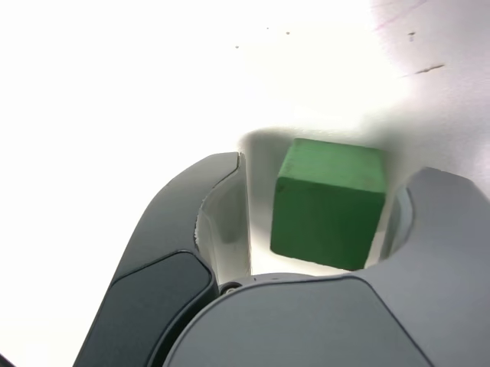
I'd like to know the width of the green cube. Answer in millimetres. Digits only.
38
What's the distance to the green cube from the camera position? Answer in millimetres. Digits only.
108
